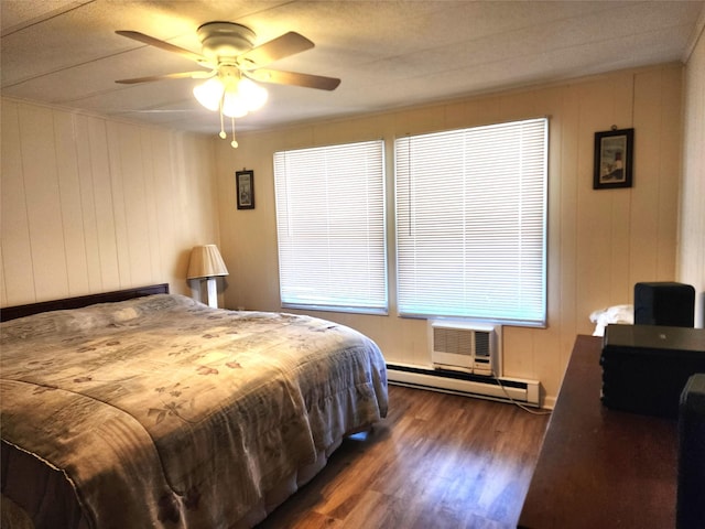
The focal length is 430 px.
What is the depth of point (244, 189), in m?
4.297
